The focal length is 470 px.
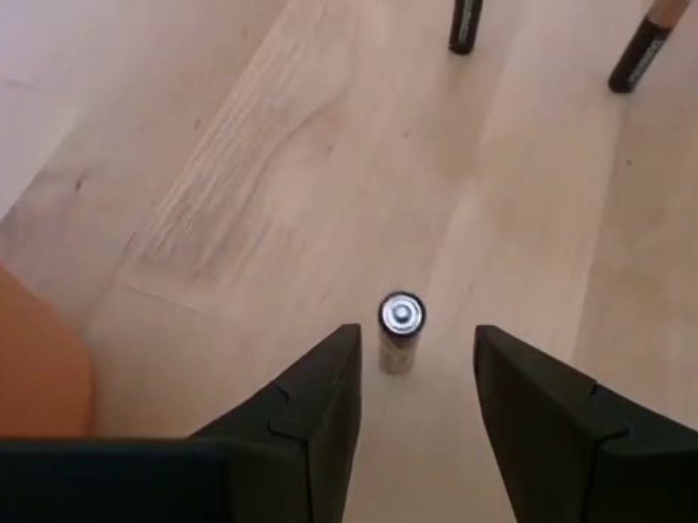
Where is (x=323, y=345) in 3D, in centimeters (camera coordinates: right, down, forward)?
(-0.5, 1.6, 9.3)

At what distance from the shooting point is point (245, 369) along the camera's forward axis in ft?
0.450

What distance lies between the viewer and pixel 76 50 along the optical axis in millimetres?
194

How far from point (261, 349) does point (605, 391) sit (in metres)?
0.095

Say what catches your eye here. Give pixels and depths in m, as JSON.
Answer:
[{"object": "upright silvery battery", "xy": [400, 333], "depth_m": 0.096}]

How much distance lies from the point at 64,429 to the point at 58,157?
10.0 cm

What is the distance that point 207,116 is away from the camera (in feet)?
0.577

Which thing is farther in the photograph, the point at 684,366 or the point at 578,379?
the point at 684,366

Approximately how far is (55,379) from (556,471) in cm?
11.1

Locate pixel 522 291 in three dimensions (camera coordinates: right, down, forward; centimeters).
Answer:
(5.3, 0.9, 14.0)

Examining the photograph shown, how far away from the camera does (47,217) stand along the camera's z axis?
6.41 inches

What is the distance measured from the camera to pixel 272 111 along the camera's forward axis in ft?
0.575

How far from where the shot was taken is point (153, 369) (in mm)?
139

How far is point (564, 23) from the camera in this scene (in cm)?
18.4

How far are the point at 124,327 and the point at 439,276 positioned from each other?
9.6 centimetres

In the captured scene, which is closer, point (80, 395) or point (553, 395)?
point (553, 395)

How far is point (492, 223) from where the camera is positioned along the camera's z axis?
0.150m

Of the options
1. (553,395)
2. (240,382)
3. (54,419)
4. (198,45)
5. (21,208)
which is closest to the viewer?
(553,395)
